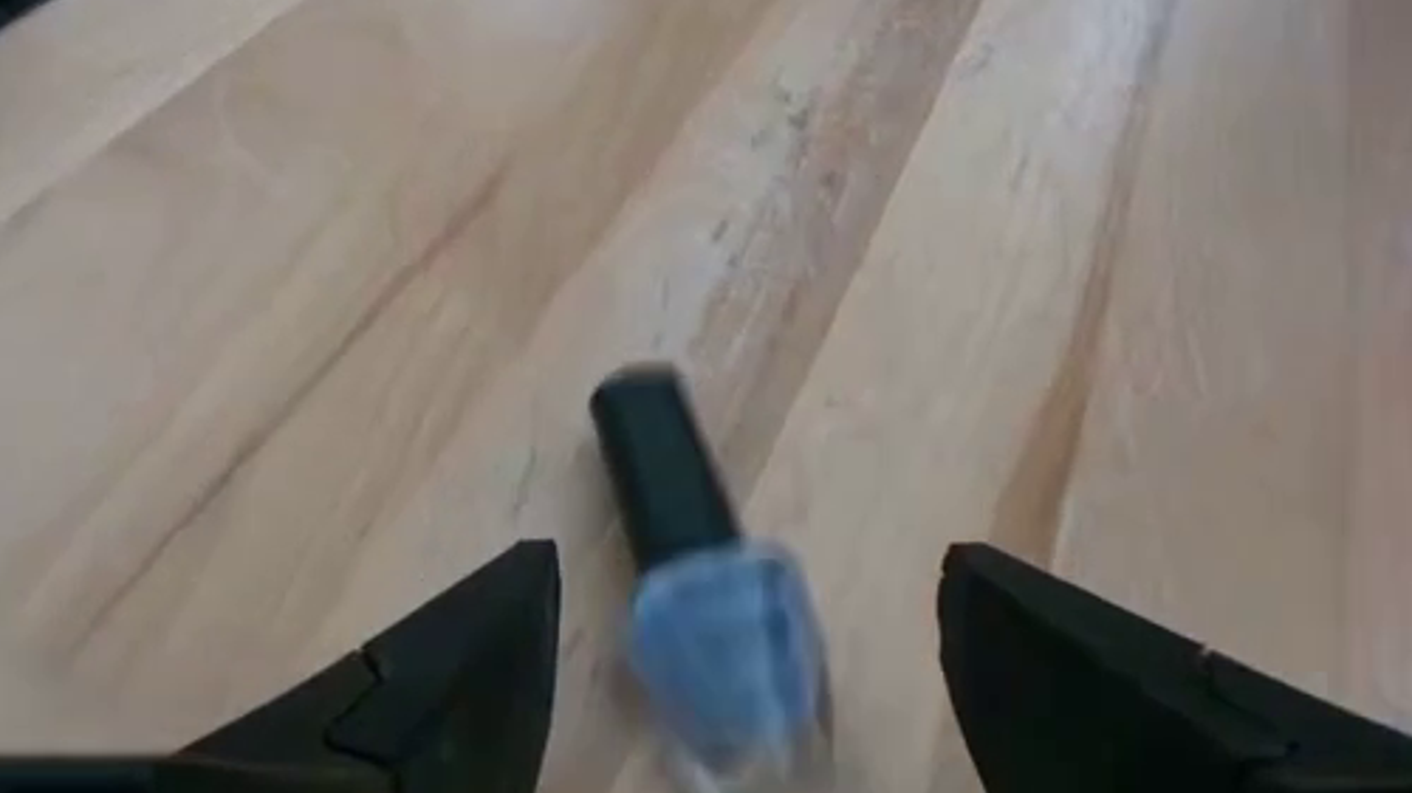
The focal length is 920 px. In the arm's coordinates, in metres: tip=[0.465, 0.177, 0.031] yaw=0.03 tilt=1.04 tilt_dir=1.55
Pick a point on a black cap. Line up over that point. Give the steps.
Black cap: at (665, 469)
Going straight down, the gripper lands at: (730, 609)
Error right in the image ≈ -0.007 m
Error up in the image ≈ 0.023 m
Image right, in the arm's axes = (cos(yaw), sin(yaw)) = (cos(0.03), sin(0.03)) = (1.000, 0.030)
Image up, in the arm's axes = (-sin(yaw), cos(yaw)) = (-0.030, 1.000)
Move = error right * image right + error up * image up = -0.007 * (1.000, 0.030) + 0.023 * (-0.030, 1.000) = (-0.008, 0.023) m
Goal = tip + move = (0.465, 0.177) + (-0.008, 0.023) = (0.457, 0.200) m
Length of the move = sqrt((-0.008)^2 + 0.023^2) = 0.024 m
Lined up already (within 0.02 m)? 0.024 >= 0.02, so no
